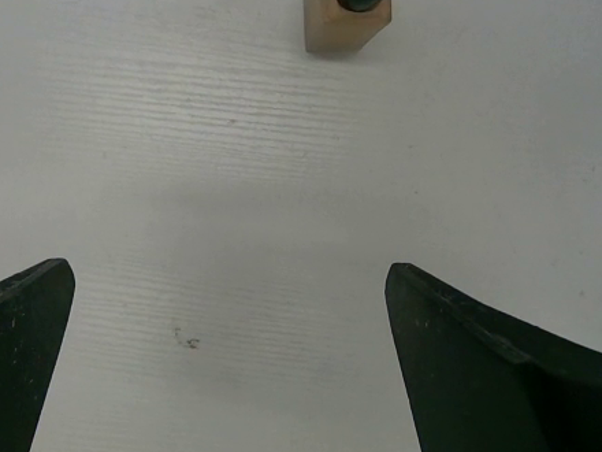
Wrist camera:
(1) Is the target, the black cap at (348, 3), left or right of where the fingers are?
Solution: Right
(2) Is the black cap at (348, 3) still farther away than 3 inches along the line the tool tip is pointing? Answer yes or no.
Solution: Yes
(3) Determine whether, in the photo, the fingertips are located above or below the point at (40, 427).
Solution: Above
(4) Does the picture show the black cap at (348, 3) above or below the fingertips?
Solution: Above
